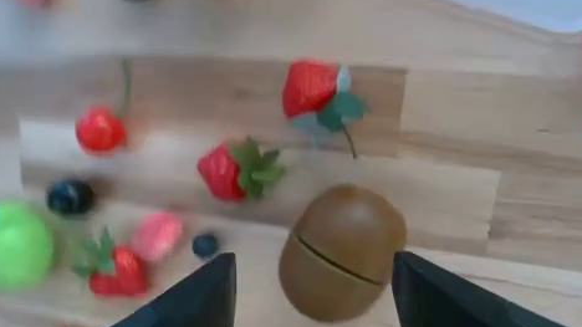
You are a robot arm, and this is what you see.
Q1. If you read the image row by row starting at the bottom edge, which of the green ball @ (4, 244) or the cherry @ (100, 129) comes up first?
A1. the green ball

Q2. Copying the photo's arrangement of the green ball @ (4, 244) and the cherry @ (100, 129) onto a shelf, which side would the green ball @ (4, 244) occupy, right or left?
A2. left

Q3. If you stood behind the lens, would the brown kiwi @ (342, 267) be on your right compared to the green ball @ (4, 244)?
A3. yes

Q4. Using clock directions with 12 straight ahead, is the cherry @ (100, 129) nearer 9 o'clock or 3 o'clock for someone in front of the camera facing it?
A4. 3 o'clock

